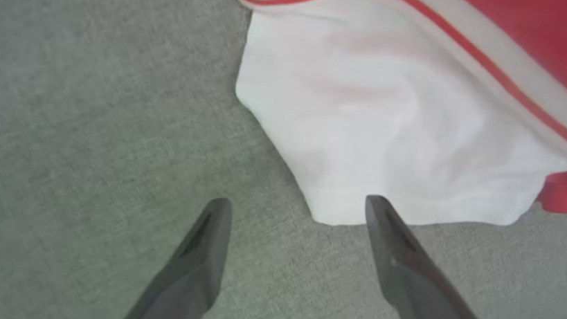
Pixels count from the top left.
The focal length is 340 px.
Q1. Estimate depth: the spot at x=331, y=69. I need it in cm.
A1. 12.9cm.

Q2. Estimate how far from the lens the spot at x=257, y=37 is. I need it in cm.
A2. 13.2cm.

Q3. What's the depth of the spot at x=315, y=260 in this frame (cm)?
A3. 15.3cm.

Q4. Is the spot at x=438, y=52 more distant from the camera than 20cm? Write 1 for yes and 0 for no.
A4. 0

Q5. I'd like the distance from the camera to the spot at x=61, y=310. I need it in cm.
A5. 13.4cm.

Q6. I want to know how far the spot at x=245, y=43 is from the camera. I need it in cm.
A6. 13.5cm.

